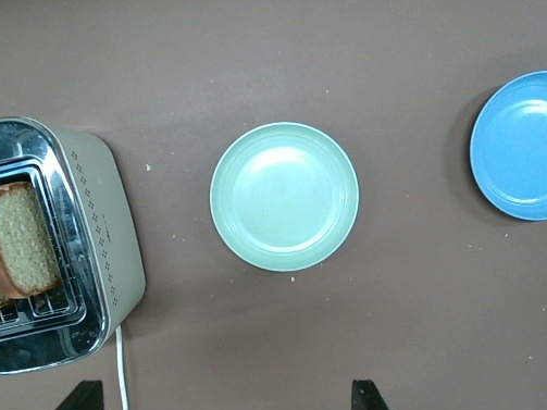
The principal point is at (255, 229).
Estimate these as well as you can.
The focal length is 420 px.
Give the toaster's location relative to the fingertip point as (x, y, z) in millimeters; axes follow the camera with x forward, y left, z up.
(253, 190, -36)
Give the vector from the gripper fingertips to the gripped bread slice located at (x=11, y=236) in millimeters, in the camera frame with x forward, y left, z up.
(215, 211, 56)
